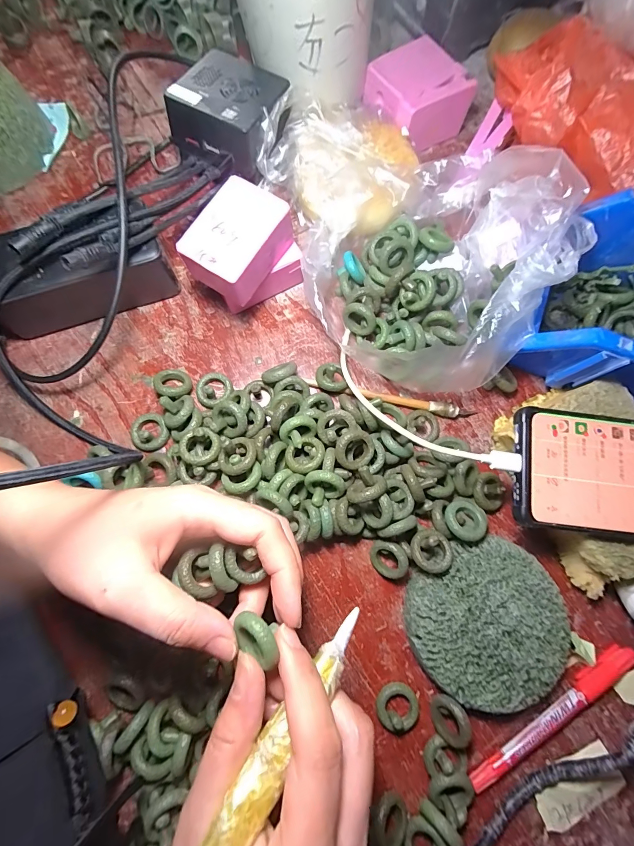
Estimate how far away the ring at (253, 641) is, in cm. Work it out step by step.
Edges: (233, 621), (278, 659)
True size ≈ 2.7 cm
Apparent size = √((278 - 233)² + (659 - 621)²) = 59 px
Focal length ≈ 360 px
Depth = focal length · true size / apparent size = 360 · 2.7 / 59 = 16.5 cm
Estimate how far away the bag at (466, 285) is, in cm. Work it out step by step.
Edges: (302, 240), (596, 240)
True size ≈ 20.9 cm
Apparent size = 596 - 302 = 294 px
Depth = focal length · true size / apparent size = 360 · 20.9 / 294 = 25.6 cm
